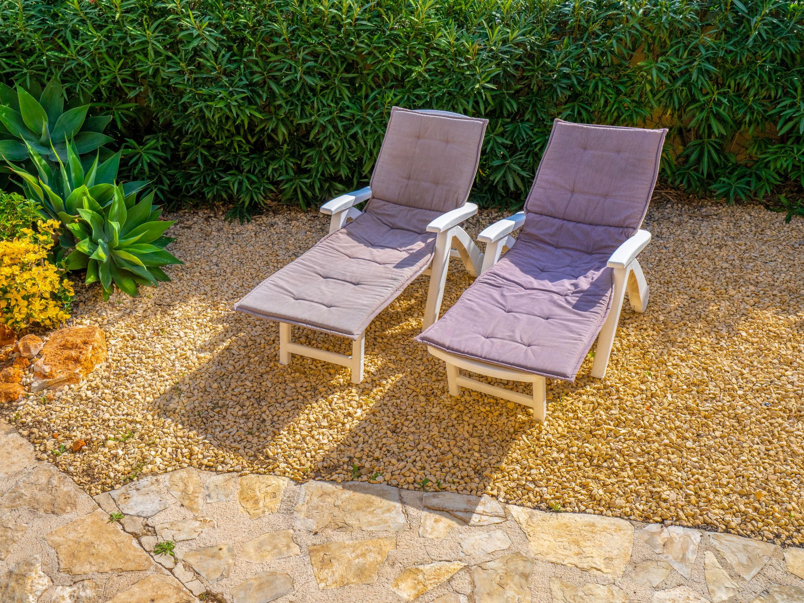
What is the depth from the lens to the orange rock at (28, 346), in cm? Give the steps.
Opposite edges: (16, 342), (44, 342)
True span parallel to the image plane: about 15.4 cm
Span in pixels = 44 - 16 = 28 px
Focal length: about 640 px
Distance from the camera = focal length * true span / span in pixels = 640 * 15.4 / 28 = 352.0 cm
